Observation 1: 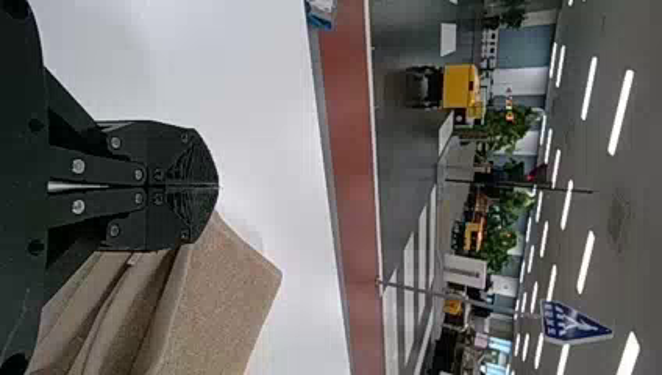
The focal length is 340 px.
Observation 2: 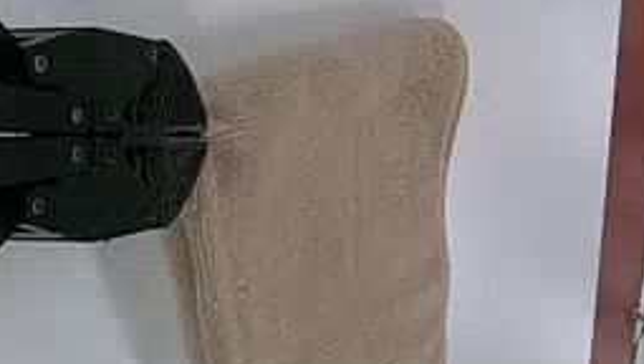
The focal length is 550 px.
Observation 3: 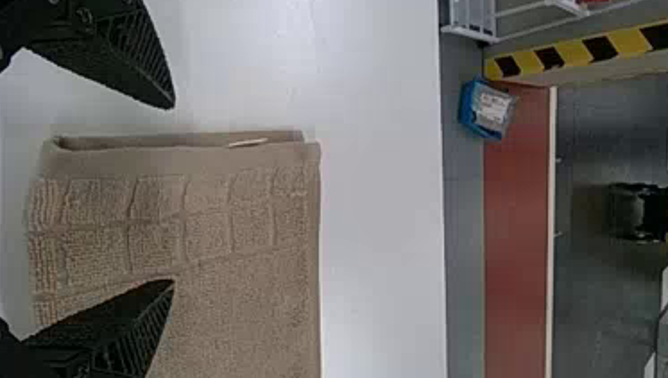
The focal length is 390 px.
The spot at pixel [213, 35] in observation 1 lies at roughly 1.1 ft from the camera.
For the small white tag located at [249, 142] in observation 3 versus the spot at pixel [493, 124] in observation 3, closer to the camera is the small white tag located at [249, 142] in observation 3.
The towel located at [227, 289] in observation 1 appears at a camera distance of 1.1 ft.
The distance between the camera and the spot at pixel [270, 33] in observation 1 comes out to 1.3 ft.
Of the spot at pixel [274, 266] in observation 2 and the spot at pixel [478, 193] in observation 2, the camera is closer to the spot at pixel [274, 266] in observation 2.
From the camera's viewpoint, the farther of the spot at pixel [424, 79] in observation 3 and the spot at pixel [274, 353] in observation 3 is the spot at pixel [424, 79] in observation 3.
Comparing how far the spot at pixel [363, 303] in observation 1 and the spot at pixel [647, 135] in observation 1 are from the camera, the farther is the spot at pixel [647, 135] in observation 1.
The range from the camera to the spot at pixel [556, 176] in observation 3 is 9.0 ft.
